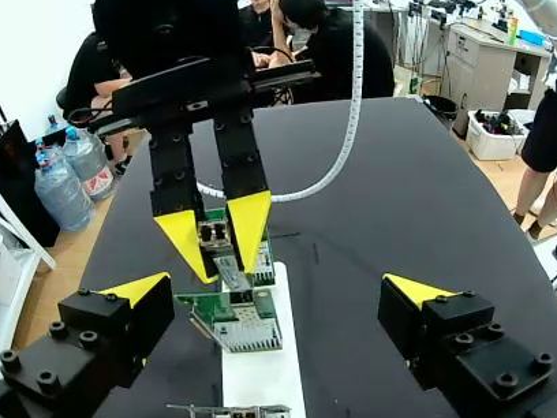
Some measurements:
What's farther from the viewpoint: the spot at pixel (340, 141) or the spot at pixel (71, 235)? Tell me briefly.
The more distant is the spot at pixel (71, 235).
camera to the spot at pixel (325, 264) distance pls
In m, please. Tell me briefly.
About 0.4 meters.
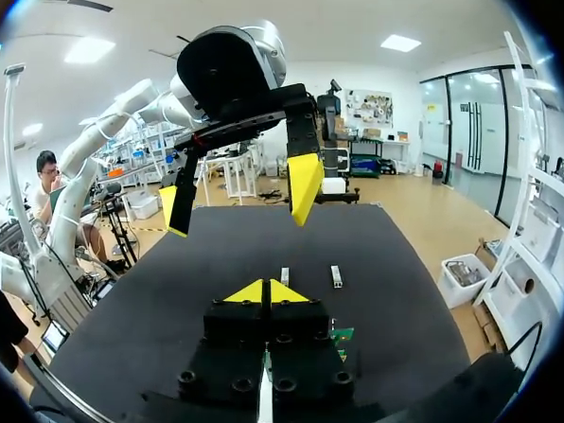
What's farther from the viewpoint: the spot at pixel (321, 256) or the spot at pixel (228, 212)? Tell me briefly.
The more distant is the spot at pixel (228, 212).
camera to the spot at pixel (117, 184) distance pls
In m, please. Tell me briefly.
About 1.6 meters.
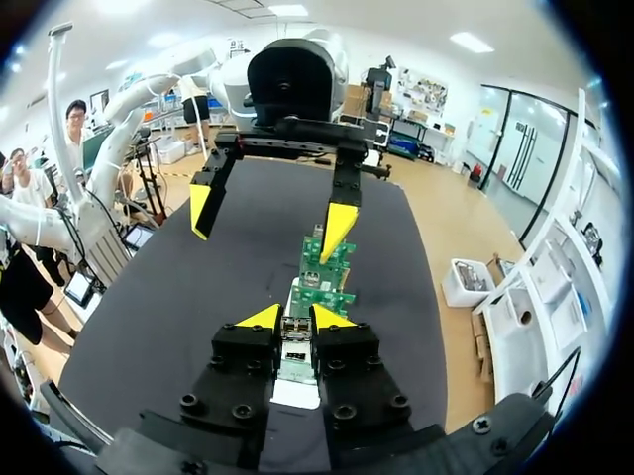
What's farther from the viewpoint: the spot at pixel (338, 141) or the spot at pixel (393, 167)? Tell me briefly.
The more distant is the spot at pixel (393, 167).
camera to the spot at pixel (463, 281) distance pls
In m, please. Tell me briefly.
About 1.1 meters.
